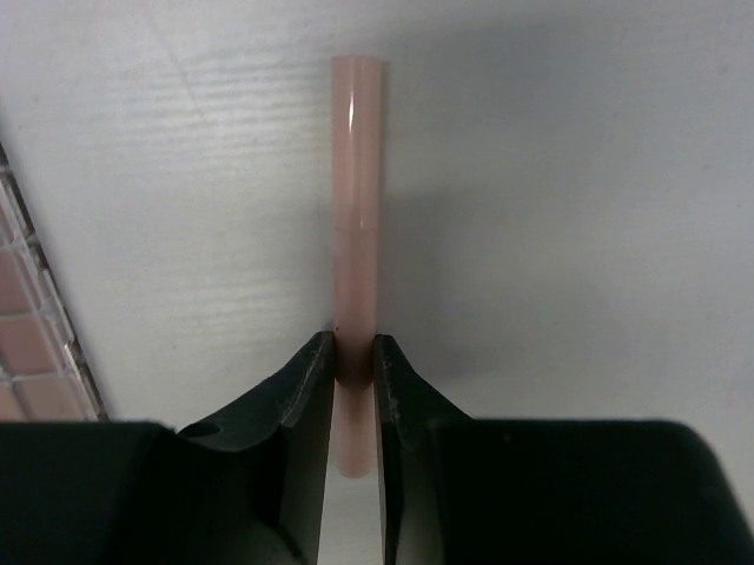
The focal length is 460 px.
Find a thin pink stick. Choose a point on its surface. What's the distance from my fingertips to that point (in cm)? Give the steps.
Where the fingertips would meet: at (355, 342), depth ≈ 14.9 cm
Thin pink stick: at (356, 212), depth ≈ 12.8 cm
Forward = object depth - fingertip depth = 12.8 - 14.9 = -2.1 cm
Right of the fingertips ≈ 0.1 cm
Down from the fingertips ≈ -3.8 cm
Total distance = √(forward² + right² + down²) = √((-2.1)² + 0.1² + (-3.8)²) = 4.3 cm
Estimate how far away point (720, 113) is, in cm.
12.5
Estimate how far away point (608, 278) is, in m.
0.142
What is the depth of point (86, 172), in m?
0.128
